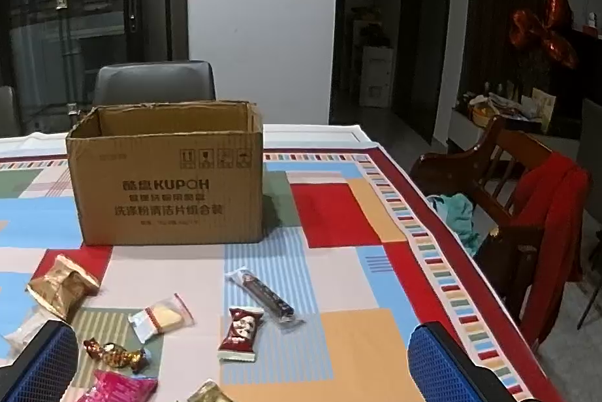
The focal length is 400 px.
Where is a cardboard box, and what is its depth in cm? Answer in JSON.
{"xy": [156, 173], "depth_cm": 45.6}
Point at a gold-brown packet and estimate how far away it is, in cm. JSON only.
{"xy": [210, 400], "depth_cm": 30.9}
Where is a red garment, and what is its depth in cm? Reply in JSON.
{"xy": [551, 193], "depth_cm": 61.5}
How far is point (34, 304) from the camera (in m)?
0.41
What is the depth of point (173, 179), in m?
0.46
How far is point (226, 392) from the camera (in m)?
0.32
